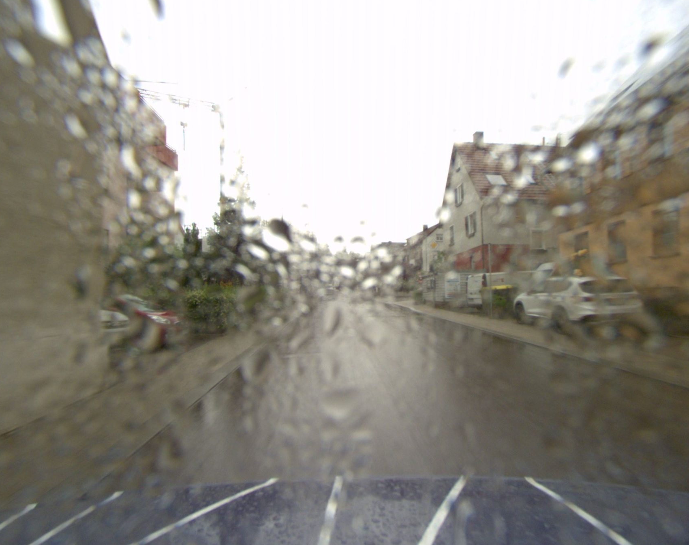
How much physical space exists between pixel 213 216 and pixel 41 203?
24386 mm

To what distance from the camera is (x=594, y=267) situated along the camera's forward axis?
13486 millimetres

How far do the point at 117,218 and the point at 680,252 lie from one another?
21.0m

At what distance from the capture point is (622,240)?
41.6 feet

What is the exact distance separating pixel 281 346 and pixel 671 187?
11811mm

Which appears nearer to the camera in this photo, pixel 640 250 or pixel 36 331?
pixel 36 331

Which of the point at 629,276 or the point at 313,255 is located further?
the point at 313,255

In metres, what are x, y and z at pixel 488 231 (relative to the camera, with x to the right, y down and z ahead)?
(9.34, -2.63, 24.30)

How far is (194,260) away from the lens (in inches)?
589

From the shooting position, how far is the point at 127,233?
17874 millimetres

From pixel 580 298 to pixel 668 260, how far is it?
9.91ft

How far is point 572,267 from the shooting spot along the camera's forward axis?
1347 cm

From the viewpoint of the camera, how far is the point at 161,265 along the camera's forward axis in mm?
15167

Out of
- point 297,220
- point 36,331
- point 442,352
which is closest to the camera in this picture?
point 36,331

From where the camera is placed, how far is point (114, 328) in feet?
23.3

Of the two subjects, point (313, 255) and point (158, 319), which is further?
point (313, 255)

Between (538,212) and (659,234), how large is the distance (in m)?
14.6

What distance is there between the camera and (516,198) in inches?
958

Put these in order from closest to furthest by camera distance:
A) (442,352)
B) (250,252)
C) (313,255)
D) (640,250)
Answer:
(442,352), (640,250), (250,252), (313,255)

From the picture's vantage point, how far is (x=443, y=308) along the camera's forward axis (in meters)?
23.3

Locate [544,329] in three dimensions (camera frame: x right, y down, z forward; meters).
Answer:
(6.74, 1.95, 12.48)

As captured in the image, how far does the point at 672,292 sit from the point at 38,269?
46.4 ft

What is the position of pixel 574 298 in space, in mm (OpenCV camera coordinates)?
(6303, 721, 10192)
